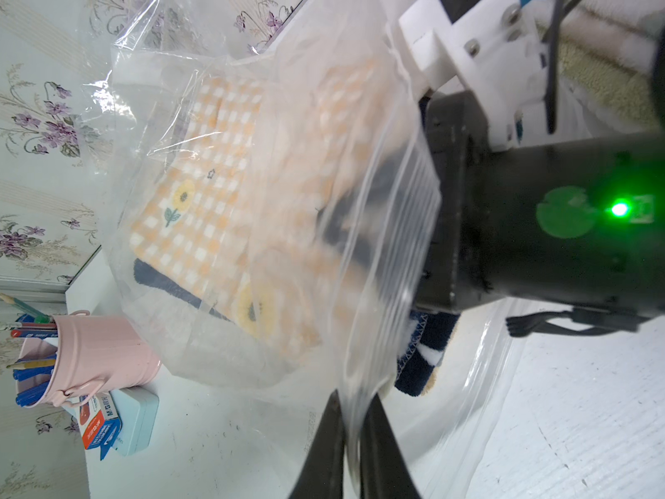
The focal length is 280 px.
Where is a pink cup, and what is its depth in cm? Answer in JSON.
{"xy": [103, 361], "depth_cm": 32.8}
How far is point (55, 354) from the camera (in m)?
0.303
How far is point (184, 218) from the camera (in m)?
0.290
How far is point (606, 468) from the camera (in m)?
0.189
